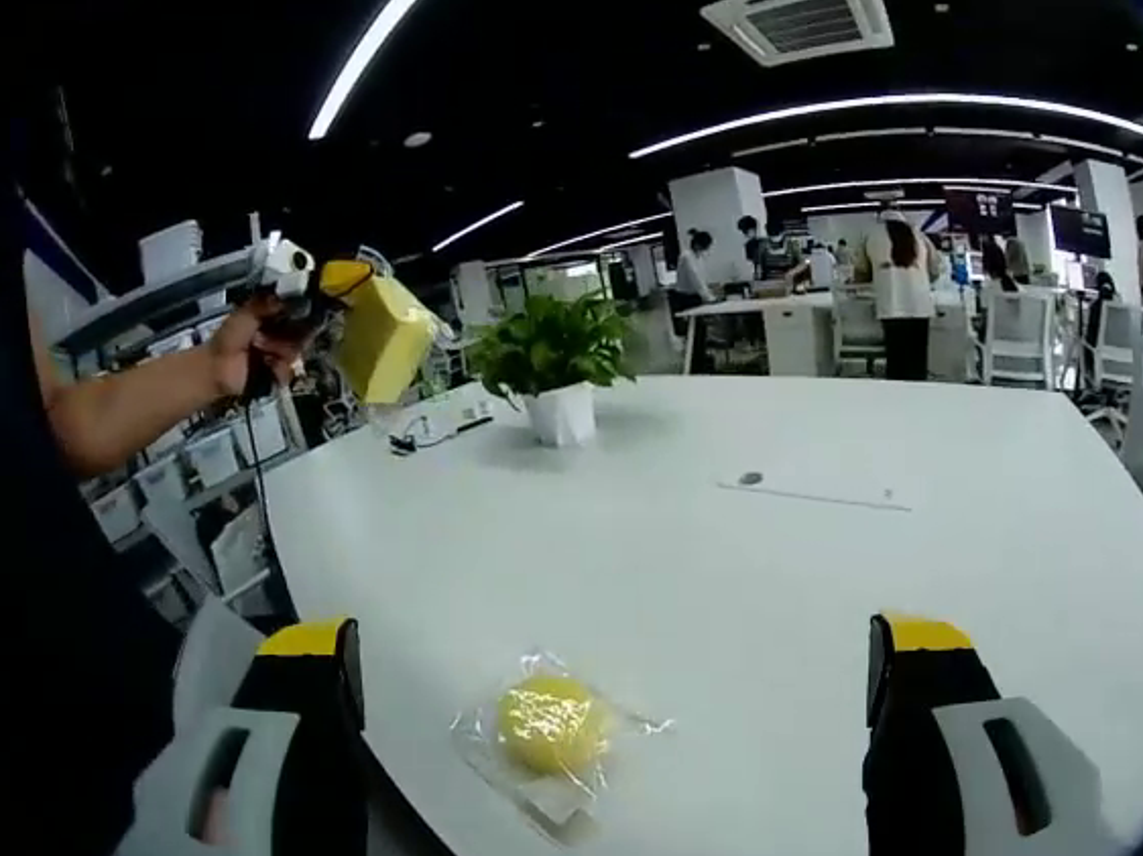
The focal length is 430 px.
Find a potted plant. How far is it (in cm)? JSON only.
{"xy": [556, 350], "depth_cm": 84.5}
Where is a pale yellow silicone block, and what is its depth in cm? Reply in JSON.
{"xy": [389, 336], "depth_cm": 28.1}
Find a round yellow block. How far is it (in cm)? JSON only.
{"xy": [552, 718], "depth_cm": 26.2}
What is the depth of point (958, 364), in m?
2.172
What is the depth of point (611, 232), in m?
5.717
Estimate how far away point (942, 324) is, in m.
2.159
